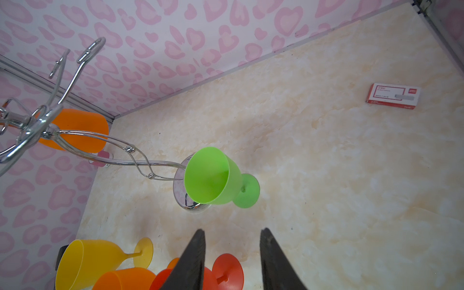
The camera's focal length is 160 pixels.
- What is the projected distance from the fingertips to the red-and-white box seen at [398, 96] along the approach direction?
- About 248 mm, forward only.
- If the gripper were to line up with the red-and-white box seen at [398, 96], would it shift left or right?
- Right, that's it.
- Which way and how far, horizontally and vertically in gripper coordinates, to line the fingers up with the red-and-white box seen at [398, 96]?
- Move 321 mm right and 29 mm up.
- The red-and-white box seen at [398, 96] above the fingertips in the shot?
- Yes.
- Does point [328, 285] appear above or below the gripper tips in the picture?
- In the picture, point [328, 285] is below the gripper tips.
